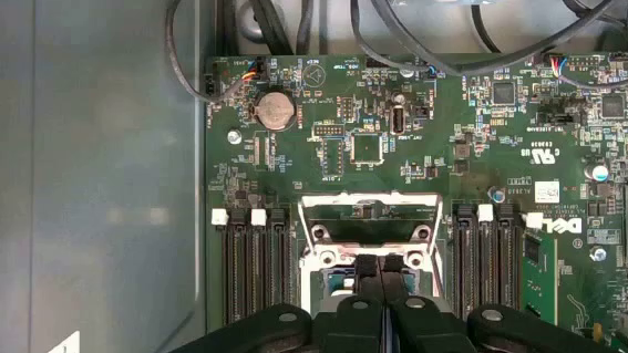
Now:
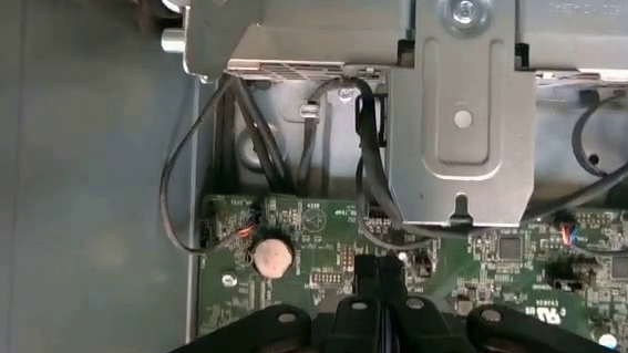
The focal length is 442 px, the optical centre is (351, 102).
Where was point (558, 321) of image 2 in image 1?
[553, 160]
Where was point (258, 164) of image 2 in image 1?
[259, 33]
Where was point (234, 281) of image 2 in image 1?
[239, 138]
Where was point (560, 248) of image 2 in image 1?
[552, 90]
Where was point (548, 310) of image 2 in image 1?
[543, 151]
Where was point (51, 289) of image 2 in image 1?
[69, 39]
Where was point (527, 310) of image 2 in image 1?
[522, 152]
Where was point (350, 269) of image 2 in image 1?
[350, 121]
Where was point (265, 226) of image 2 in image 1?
[267, 83]
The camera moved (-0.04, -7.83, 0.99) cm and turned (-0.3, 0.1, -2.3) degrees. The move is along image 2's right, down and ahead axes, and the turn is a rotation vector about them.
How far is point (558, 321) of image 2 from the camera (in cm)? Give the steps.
Match in image 1: (553, 160)
Lens distortion: small
Without the rotation = (553, 160) rotated by (0.3, -0.1, 2.3) degrees = (549, 166)
Parallax in y = 166 - 321 = -155 px
Pixels from centre = 166 - 102 = 64 px
Depth = (focal length * move down - pixels from centre * move ahead) / parallax = (442 * (-7.83) - 64 * 0.99) / (-155) = (-3460.86 - 63.36) / (-155) = -3524.22 / (-155) = 22.7 cm
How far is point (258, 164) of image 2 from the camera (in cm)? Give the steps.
Match in image 1: (259, 33)
Lens distortion: small
Without the rotation = (259, 33) rotated by (0.3, -0.1, 2.3) degrees = (261, 27)
Parallax in y = 27 - 164 = -137 px
Pixels from centre = 27 - 102 = -75 px
Depth = (focal length * move down - pixels from centre * move ahead) / parallax = (442 * (-7.83) - (-75) * 0.99) / (-137) = (-3460.86 - (-74.25)) / (-137) = -3386.61 / (-137) = 24.7 cm
